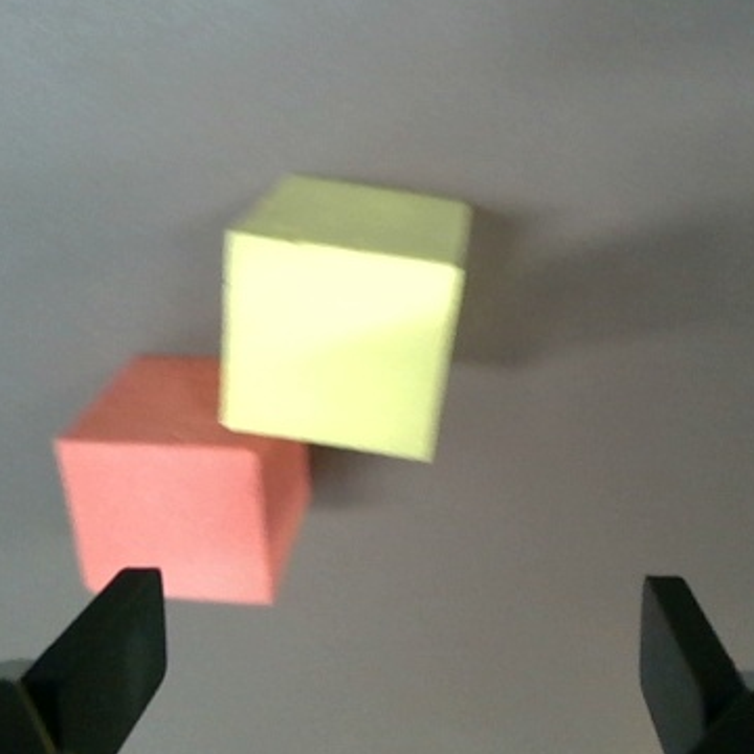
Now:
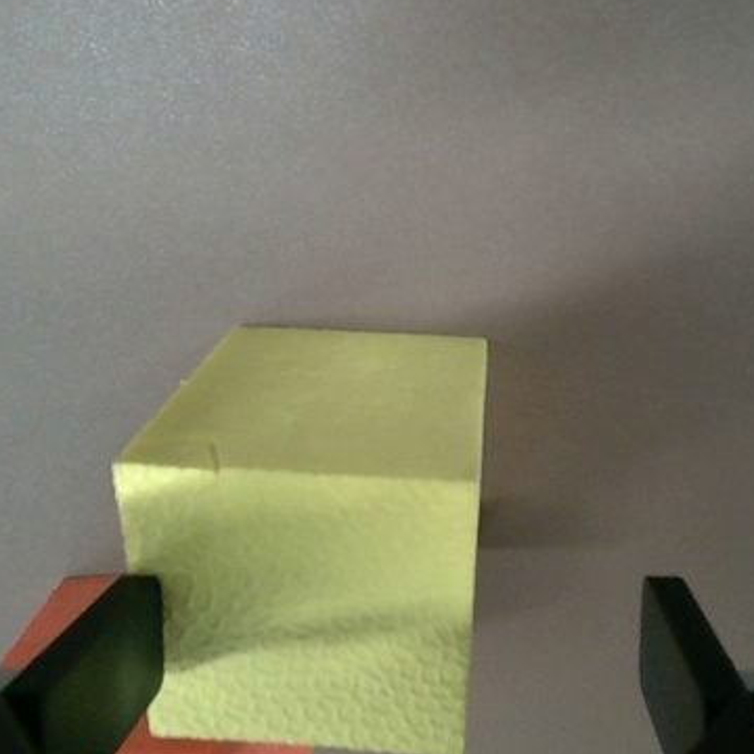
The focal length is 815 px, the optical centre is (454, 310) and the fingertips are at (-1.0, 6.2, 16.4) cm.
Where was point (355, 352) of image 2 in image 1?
[376, 196]
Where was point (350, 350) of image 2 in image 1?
[372, 195]
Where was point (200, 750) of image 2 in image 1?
[252, 445]
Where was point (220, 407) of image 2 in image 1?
[291, 213]
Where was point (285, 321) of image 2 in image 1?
[326, 174]
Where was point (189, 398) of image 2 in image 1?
[268, 207]
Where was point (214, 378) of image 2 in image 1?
[282, 197]
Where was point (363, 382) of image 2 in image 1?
[383, 212]
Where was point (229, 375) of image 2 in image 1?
[292, 198]
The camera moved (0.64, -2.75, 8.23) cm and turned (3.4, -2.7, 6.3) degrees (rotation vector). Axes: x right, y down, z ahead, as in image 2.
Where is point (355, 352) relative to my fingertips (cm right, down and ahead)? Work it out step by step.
Same point in image 1: (376, 196)
Lens distortion: small
With the camera's turn undone = (376, 196) rotated by (-3.4, 2.7, -6.3) degrees = (406, 252)
Parallax in y = 252 - 352 = -100 px
Pixels from centre = 252 - 310 = -58 px
Depth = (focal length * move down - pixels from centre * move ahead) / parallax = (815 * (-2.75) - (-58) * 8.23) / (-100) = (-2241.25 - (-477.34)) / (-100) = -1763.91 / (-100) = 17.6 cm
Right of the camera = (x - centre x) * depth / focal length = (355 - 454) * 17.6 / 815 = -2.1 cm
Down from the camera = (y - centre y) * depth / focal length = (352 - 310) * 17.6 / 815 = 0.9 cm
From the fingertips = (right, down, depth) - fingertips = (-2.1, 0.9, 17.6) - (-1.0, 6.2, 16.4) = (-1.1, -5.3, 1.2) cm
Between the fingers? no
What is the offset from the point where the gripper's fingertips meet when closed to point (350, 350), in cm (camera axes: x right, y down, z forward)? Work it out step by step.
Same point in image 1: (372, 195)
Lens distortion: small
With the camera's turn undone = (372, 195) rotated by (-3.4, 2.7, -6.3) degrees = (402, 252)
Parallax in y = 252 - 350 = -98 px
Pixels from centre = 252 - 310 = -58 px
Depth = (focal length * move down - pixels from centre * move ahead) / parallax = (815 * (-2.75) - (-58) * 8.23) / (-98) = (-2241.25 - (-477.34)) / (-98) = -1763.91 / (-98) = 18.0 cm
Right of the camera = (x - centre x) * depth / focal length = (350 - 454) * 18.0 / 815 = -2.3 cm
Down from the camera = (y - centre y) * depth / focal length = (350 - 310) * 18.0 / 815 = 0.9 cm
From the fingertips = (right, down, depth) - fingertips = (-2.3, 0.9, 18.0) - (-1.0, 6.2, 16.4) = (-1.3, -5.3, 1.6) cm
Between the fingers? no
